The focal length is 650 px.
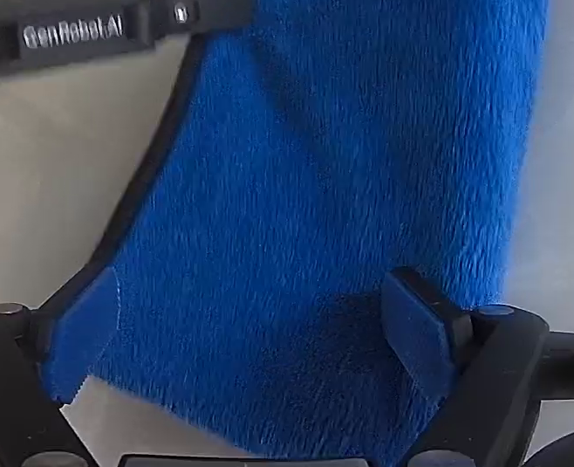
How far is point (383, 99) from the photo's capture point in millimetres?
182

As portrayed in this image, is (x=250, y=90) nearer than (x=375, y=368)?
No

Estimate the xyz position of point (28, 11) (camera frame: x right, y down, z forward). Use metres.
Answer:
(-0.067, -0.056, 0.152)

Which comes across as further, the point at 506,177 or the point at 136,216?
the point at 136,216

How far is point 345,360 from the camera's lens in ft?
0.494

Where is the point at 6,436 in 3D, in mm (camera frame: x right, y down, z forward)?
(-30, 23, 65)

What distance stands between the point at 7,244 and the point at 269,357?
19.3cm

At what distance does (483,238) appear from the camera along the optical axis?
153 millimetres

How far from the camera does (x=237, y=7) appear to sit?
0.224 metres

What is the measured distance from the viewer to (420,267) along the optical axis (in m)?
0.160

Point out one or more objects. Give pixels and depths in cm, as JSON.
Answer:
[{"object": "towel", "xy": [334, 146], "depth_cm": 18.9}]

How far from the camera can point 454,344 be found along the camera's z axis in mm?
98

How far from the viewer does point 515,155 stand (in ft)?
0.518

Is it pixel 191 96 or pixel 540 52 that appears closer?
pixel 540 52

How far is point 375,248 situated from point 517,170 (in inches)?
1.64

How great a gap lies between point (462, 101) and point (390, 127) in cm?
2.3

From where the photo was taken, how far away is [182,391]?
0.191m

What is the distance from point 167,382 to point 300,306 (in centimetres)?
5.1
